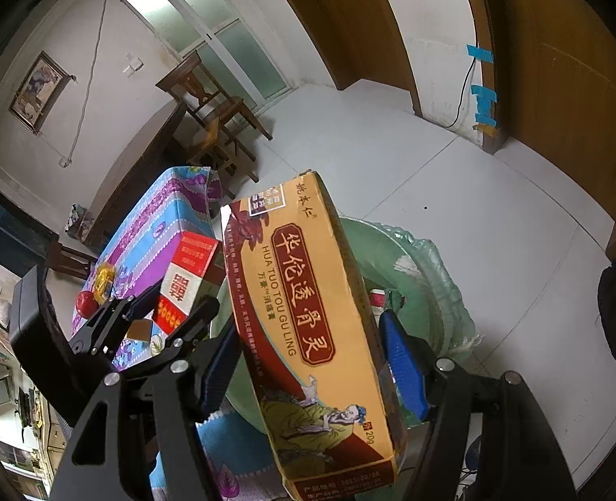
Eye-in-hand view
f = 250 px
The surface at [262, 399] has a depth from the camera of 0.09 meters.
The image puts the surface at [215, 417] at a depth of 0.21 meters.
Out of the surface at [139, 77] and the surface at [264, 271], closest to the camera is the surface at [264, 271].
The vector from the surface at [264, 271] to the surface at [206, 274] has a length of 0.08 meters.
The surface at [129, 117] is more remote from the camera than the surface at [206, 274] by 1.29 meters.
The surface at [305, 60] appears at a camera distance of 1.65 meters.
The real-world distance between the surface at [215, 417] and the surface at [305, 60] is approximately 2.29 meters.
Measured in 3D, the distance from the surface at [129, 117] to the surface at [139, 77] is 0.36 meters.
